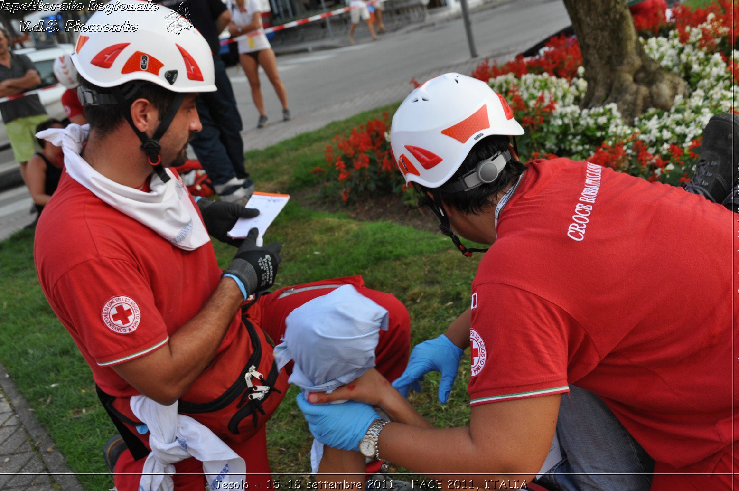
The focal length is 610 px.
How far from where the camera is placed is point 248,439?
247cm

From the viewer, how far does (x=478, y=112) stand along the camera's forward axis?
6.25 ft

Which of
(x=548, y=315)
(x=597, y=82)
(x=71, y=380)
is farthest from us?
(x=597, y=82)

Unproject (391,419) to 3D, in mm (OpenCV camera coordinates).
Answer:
(78, 619, 2183)

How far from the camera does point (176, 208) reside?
90.3 inches

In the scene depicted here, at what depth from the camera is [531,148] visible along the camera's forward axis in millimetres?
4880

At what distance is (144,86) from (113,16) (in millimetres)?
275

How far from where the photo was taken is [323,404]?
7.02 ft

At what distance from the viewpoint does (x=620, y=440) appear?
2.05m

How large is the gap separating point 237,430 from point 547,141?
11.4 feet

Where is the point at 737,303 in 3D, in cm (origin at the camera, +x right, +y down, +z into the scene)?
(99, 15, 164)

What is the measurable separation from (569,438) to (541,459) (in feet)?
2.00

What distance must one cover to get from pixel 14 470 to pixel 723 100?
5372 millimetres

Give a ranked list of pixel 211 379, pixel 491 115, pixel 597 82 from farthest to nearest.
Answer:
1. pixel 597 82
2. pixel 211 379
3. pixel 491 115

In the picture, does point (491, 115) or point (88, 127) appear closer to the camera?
point (491, 115)

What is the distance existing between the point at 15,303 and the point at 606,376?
5092 millimetres

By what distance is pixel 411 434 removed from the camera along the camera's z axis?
1.93m

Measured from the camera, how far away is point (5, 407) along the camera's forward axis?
12.5ft

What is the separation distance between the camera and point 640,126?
478cm

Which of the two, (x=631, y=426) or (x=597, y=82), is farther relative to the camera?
(x=597, y=82)

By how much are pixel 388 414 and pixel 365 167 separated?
3524 mm

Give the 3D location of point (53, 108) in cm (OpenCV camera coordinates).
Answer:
(-490, -212, 950)
